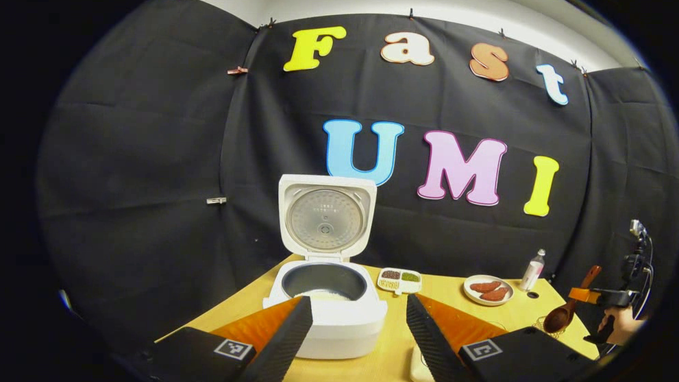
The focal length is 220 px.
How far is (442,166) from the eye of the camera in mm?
785

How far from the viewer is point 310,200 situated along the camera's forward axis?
1.765ft

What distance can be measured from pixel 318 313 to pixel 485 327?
318 mm

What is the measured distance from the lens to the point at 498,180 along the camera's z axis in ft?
2.346

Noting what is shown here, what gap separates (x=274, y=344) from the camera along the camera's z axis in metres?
0.076

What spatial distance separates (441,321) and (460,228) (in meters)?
0.829

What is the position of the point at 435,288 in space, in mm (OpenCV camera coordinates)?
(344, 403, 669)

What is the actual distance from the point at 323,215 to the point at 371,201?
130mm

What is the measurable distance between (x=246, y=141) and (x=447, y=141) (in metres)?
0.892

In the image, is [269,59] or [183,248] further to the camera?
[269,59]

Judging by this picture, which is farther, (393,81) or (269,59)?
(269,59)

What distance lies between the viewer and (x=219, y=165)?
946 millimetres

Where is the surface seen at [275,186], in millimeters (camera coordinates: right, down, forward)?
(-297, -26, 979)

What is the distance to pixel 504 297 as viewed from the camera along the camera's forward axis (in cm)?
50.6

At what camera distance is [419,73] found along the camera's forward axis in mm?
751

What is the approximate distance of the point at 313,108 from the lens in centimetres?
88.7
